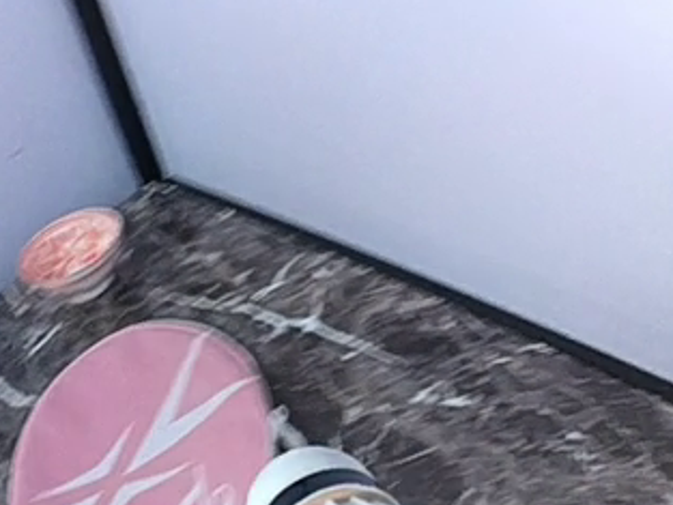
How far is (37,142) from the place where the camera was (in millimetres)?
838

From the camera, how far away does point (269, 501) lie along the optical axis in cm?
13.3

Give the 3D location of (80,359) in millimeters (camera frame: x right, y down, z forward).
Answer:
(-232, 96, 637)

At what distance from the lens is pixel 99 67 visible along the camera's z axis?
2.832 ft

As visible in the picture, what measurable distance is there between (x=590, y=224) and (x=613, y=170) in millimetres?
53

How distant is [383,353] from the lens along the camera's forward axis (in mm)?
615

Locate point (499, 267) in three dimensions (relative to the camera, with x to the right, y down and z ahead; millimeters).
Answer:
(140, 12, 625)

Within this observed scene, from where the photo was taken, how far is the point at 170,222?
0.834 meters

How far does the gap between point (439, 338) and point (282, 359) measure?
5.34 inches

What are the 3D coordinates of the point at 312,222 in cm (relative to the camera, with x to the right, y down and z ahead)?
(-2.5, -3.2, 78.6)

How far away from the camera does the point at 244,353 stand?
2.092 feet

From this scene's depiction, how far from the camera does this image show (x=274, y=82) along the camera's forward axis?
0.695m

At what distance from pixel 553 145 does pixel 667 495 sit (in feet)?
0.853

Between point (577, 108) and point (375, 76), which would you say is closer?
point (577, 108)

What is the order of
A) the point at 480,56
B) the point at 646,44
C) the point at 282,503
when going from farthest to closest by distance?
the point at 480,56 > the point at 646,44 > the point at 282,503

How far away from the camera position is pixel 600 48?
44.7 centimetres

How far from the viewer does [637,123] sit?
45.8 centimetres

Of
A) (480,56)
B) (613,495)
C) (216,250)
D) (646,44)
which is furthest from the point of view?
(216,250)

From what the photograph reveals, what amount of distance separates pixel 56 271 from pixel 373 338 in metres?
0.353

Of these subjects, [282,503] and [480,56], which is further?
[480,56]

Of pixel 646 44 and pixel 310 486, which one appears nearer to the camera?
pixel 310 486

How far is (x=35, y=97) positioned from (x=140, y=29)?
0.153 m
